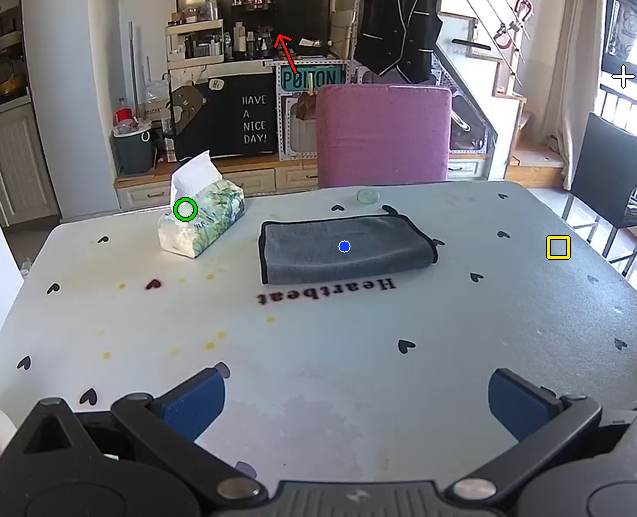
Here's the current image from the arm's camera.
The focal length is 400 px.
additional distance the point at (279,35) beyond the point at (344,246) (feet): 4.9
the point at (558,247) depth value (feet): 2.4
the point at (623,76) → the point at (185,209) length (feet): 9.9
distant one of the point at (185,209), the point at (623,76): point at (623,76)
